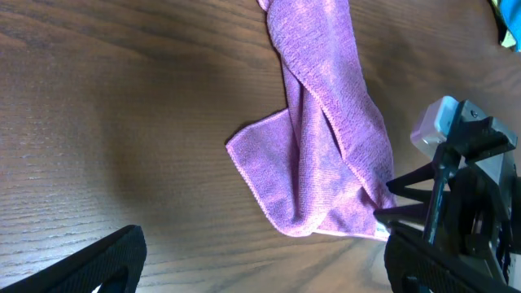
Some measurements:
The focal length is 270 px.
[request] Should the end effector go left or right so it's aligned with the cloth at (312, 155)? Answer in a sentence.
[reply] Relative to my fingers, the cloth at (312, 155) is on my right.
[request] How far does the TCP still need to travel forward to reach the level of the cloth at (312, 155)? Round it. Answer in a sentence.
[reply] Moving straight along its axis, the tool tip reaches the level of the cloth at (312, 155) after 14 centimetres.
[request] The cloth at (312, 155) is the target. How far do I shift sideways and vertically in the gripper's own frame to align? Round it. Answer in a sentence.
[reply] The in-plane displacement from the gripper axis to the cloth at (312, 155) amounts to 4 centimetres to the right and 4 centimetres down.
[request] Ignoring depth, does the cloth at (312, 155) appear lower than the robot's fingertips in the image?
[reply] No.
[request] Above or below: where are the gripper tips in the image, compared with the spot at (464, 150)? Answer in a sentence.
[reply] In the image, the gripper tips are below the spot at (464, 150).
